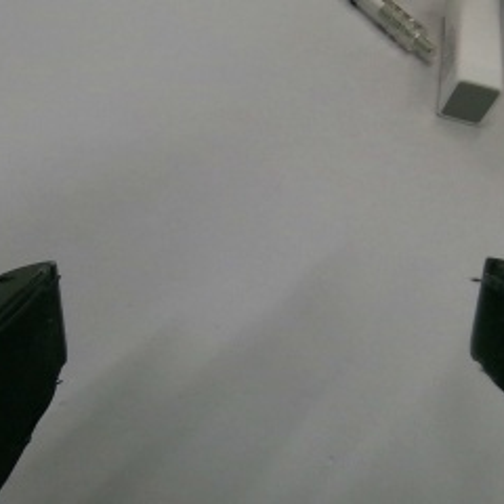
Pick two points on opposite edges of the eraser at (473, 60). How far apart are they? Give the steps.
Physical size ≈ 2.7 cm
Endpoints: (441, 58), (500, 63)
Apparent size = √((500 - 441)² + (63 - 58)²) = 59 px
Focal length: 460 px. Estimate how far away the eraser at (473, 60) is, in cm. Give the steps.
Distance from the camera = focal length × physical size / apparent size = 460 × 2.7 / 59 = 21.1 cm
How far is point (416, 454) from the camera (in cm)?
12.2
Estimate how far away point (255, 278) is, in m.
0.148
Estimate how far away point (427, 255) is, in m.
0.158
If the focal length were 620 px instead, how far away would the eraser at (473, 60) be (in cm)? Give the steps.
Distance from the camera = focal length × physical size / apparent size = 620 × 2.7 / 59 = 28.4 cm
